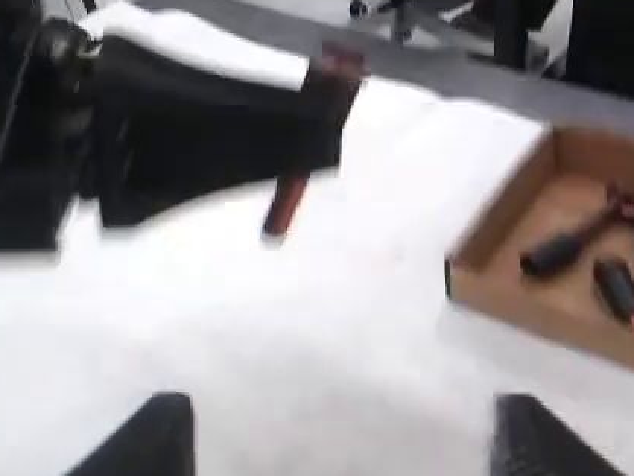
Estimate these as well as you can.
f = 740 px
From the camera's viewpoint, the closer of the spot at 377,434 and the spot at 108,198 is the spot at 108,198.
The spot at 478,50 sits 1.91 metres from the camera.
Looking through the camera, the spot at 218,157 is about 0.22 metres away.
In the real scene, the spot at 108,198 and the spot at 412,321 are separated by 0.25 metres, point to point.
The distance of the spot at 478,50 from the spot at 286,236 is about 1.55 metres.
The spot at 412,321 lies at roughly 0.44 metres from the camera.
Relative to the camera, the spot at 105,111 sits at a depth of 0.21 metres.
